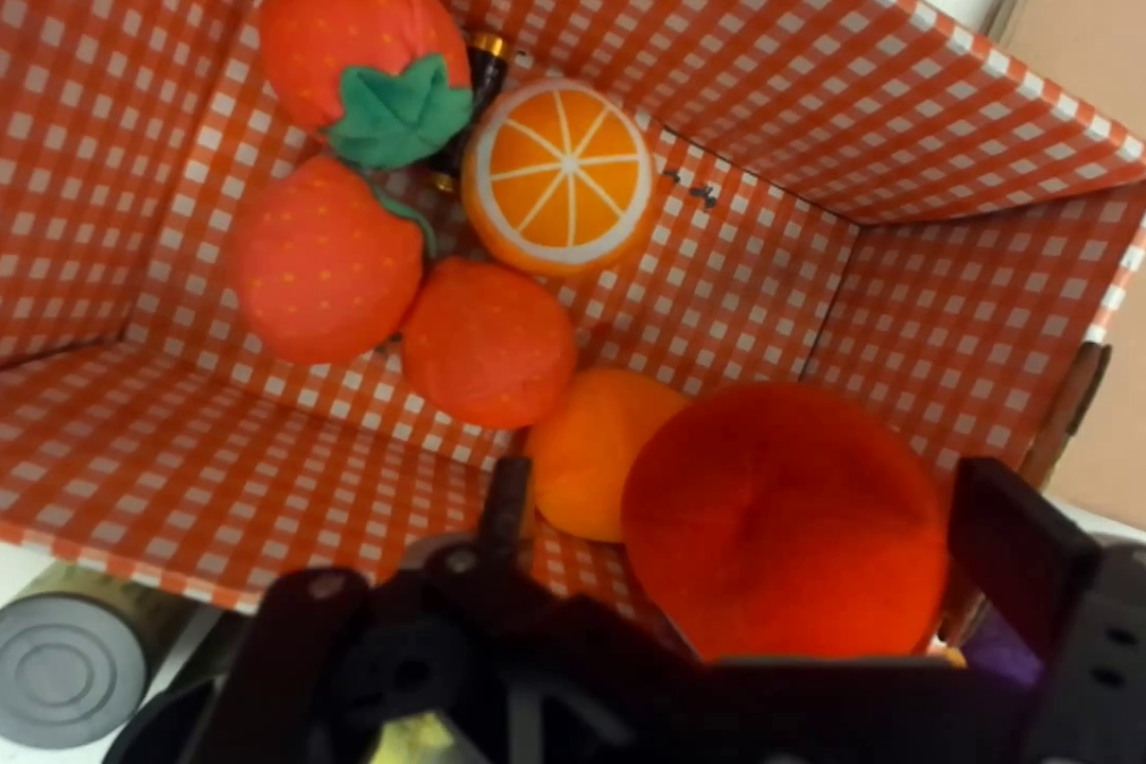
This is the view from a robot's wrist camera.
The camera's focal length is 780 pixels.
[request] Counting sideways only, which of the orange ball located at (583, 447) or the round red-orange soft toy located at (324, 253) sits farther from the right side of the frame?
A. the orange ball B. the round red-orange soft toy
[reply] B.
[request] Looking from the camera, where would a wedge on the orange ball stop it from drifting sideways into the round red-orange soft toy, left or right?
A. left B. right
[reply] A.
